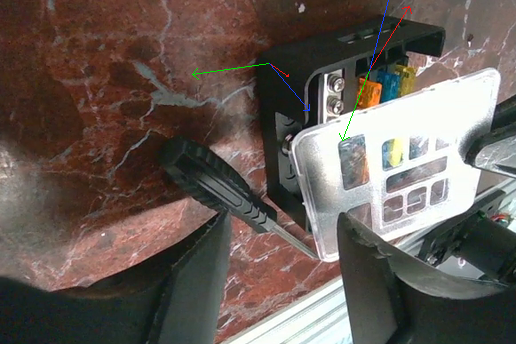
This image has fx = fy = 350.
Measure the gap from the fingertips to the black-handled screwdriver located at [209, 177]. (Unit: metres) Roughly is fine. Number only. 0.03
